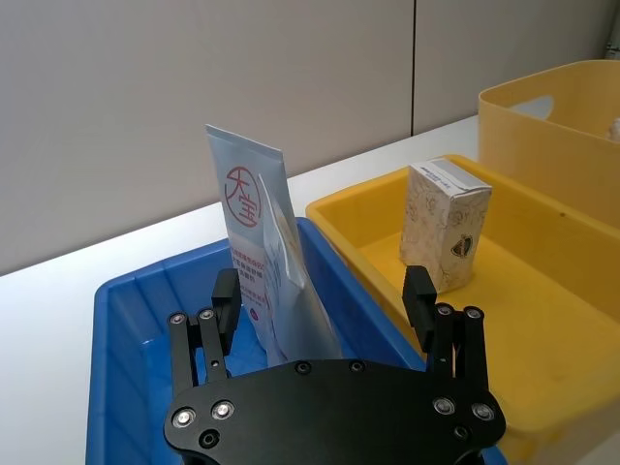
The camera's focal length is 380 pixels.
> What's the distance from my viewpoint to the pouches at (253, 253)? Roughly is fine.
about 24 centimeters
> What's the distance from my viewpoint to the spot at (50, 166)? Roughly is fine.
about 41 centimeters
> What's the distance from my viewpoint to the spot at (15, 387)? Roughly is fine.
about 31 centimeters
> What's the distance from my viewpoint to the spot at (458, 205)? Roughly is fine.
about 28 centimeters
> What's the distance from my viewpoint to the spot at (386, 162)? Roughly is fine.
about 56 centimeters
